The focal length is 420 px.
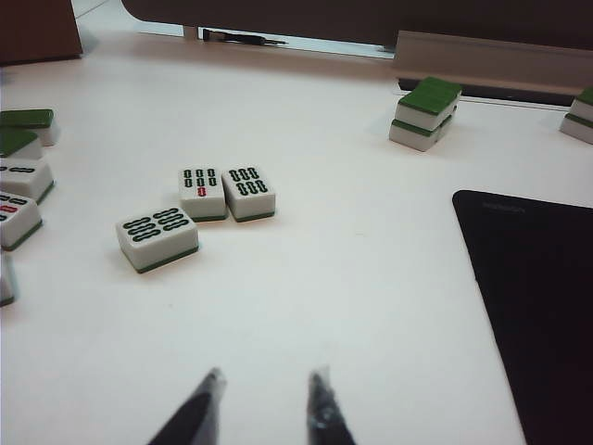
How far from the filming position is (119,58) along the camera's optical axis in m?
0.619

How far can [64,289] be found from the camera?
26.9 cm

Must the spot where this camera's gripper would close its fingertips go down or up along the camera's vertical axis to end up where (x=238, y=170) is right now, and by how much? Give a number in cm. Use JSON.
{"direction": "up", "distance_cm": 8.3}

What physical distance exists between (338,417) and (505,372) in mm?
103

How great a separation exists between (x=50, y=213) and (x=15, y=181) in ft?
0.114

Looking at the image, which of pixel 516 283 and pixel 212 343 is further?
pixel 516 283

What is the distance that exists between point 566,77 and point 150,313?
705mm

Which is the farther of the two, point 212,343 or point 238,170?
point 238,170

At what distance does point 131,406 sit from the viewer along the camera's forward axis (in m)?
0.211

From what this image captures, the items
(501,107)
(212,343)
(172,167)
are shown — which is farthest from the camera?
(501,107)

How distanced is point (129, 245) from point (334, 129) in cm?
28.8

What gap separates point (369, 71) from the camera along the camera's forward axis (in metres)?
0.657

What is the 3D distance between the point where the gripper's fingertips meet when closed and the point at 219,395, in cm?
13.8

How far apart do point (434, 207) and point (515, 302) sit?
0.115m

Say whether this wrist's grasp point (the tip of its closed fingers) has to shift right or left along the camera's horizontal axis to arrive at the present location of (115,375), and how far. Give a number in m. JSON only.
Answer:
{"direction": "left", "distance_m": 0.091}

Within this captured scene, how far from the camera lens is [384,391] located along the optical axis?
0.749ft

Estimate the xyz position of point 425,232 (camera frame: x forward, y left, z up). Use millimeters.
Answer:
(346, -100, -7)

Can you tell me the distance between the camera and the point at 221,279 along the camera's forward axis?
0.937ft

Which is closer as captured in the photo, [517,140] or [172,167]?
[172,167]

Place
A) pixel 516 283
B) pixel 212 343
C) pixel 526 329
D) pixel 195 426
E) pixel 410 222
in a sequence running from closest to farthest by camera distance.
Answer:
pixel 195 426
pixel 212 343
pixel 526 329
pixel 516 283
pixel 410 222

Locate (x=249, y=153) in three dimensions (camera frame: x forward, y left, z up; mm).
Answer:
(427, 56, 71)

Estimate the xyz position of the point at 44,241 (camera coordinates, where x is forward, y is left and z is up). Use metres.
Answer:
(0.303, 0.186, -0.013)

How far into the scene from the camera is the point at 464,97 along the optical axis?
23.61 inches

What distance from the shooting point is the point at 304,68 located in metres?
0.650

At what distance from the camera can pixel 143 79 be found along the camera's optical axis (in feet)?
1.848

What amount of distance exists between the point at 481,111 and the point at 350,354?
0.442 metres

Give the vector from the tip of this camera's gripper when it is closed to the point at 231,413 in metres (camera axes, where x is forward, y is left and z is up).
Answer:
(0.117, 0.027, -0.057)
